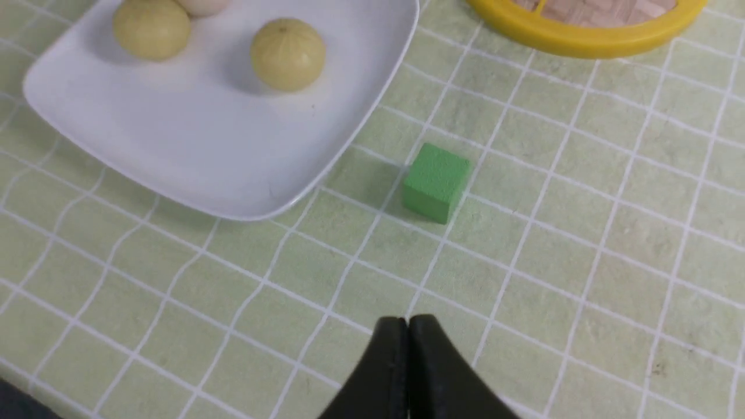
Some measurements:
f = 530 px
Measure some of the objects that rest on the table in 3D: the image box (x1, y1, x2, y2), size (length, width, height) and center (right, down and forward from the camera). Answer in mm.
- green cube: [403, 143, 471, 224], [38, 36, 35], [43, -14, 356] mm

